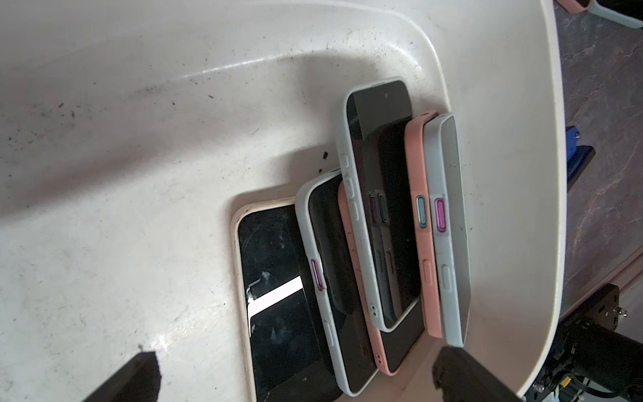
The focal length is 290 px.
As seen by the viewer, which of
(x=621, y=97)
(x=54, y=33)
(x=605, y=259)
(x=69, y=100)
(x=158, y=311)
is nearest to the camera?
(x=54, y=33)

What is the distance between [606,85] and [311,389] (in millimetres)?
446

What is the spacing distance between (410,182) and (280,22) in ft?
0.390

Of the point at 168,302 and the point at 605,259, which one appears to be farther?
the point at 605,259

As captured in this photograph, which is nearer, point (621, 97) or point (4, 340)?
point (4, 340)

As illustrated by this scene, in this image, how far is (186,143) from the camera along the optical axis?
0.162m

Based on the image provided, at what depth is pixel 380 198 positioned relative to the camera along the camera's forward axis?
193mm

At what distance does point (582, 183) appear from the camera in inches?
14.70

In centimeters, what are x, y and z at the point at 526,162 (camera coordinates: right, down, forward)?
(14.0, -2.5, 21.3)

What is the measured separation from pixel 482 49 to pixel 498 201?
4.11 inches

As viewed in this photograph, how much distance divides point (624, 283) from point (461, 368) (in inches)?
21.88

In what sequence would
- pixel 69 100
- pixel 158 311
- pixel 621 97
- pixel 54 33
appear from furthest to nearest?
pixel 621 97 → pixel 158 311 → pixel 69 100 → pixel 54 33

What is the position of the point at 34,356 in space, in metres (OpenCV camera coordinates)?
(-0.151, 0.076, 0.144)

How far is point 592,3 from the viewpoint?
0.314 meters

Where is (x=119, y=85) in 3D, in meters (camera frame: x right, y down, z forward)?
(-0.102, -0.055, 0.140)

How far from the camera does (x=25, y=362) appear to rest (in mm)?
142

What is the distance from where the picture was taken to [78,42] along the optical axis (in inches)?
4.31

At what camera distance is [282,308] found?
0.642ft

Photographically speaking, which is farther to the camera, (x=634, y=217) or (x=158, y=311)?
(x=634, y=217)

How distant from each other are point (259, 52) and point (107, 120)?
0.090 meters

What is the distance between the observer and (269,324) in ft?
0.633

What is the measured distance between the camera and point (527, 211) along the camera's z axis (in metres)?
0.223

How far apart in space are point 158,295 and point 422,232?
0.560 ft
